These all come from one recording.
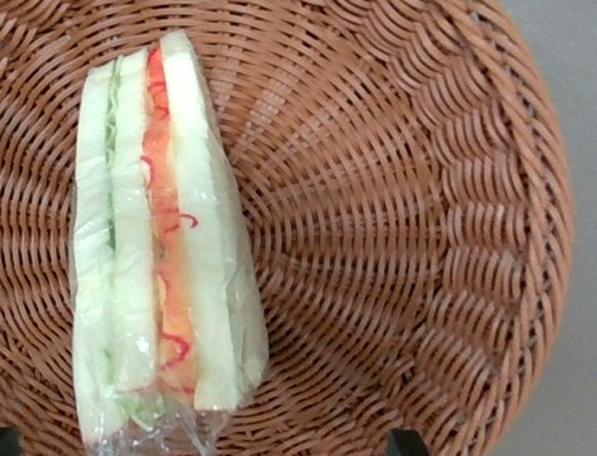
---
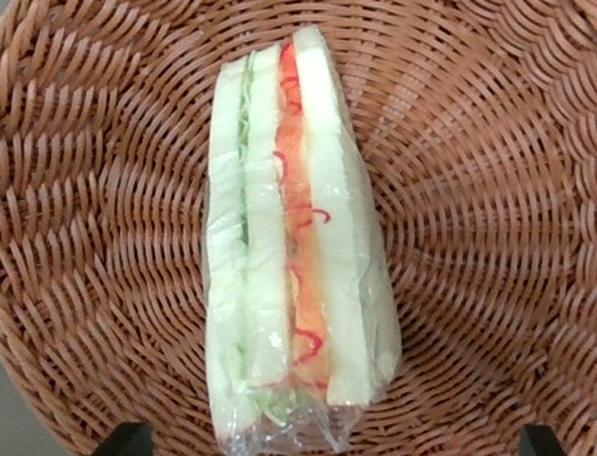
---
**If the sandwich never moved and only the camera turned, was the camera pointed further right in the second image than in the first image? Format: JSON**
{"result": "no"}

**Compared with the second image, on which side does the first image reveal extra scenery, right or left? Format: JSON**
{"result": "right"}

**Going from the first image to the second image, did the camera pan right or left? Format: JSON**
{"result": "left"}

